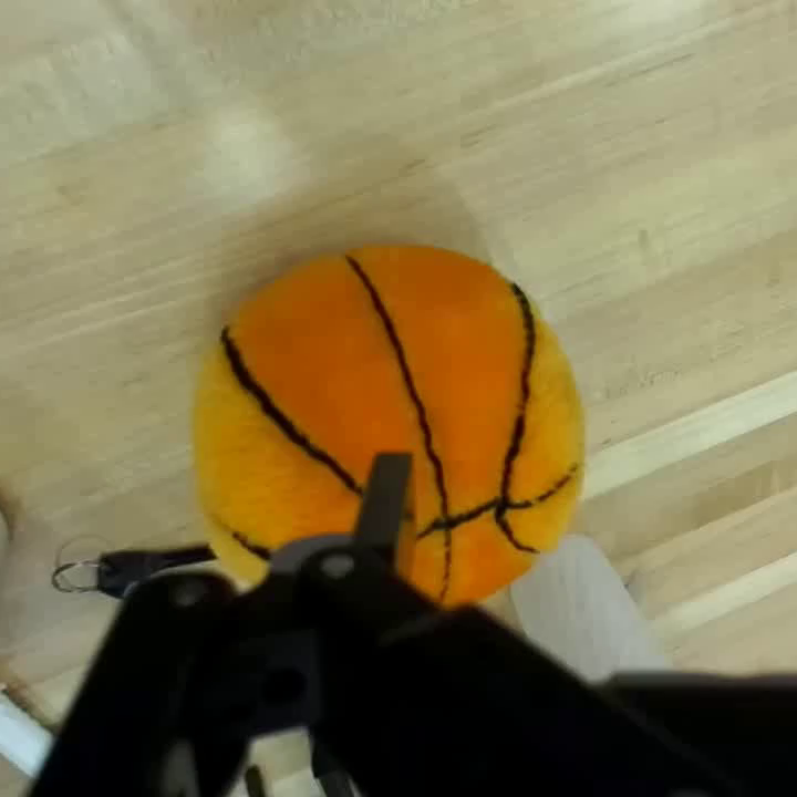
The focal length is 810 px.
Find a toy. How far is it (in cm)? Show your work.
Pixel: (391, 352)
Endpoints: (197, 395), (583, 444)
Apparent size = √((583 − 197)² + (444 − 395)²) = 389 px
True size ≈ 12.5 cm
Distance from the camera = focal length × true size / apparent size = 810 × 12.5 / 389 = 26.0 cm
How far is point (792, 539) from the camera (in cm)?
47.2
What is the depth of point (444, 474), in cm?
24.5
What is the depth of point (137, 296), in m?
0.29
